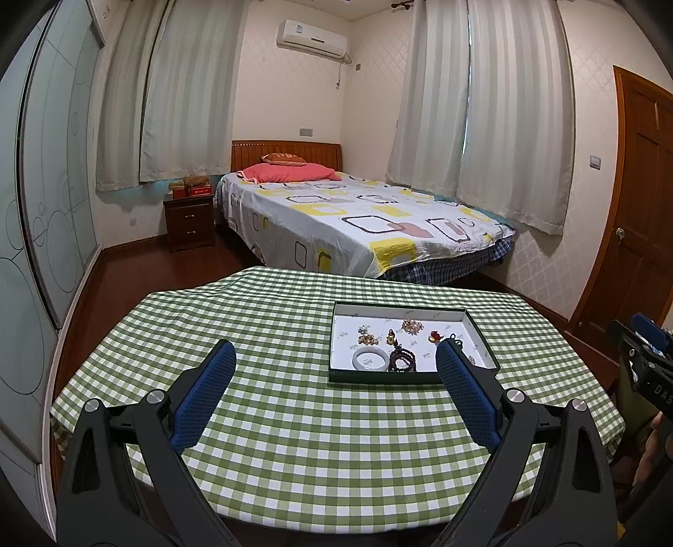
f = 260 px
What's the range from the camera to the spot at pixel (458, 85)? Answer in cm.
152.5 centimeters.
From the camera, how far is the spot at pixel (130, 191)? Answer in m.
Around 1.752 meters.
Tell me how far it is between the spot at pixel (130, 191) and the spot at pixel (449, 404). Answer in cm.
roughly 270.0 centimeters
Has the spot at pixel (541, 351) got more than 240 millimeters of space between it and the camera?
yes
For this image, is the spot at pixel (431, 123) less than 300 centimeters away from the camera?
yes
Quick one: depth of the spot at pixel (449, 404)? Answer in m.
It's 0.370 meters away.
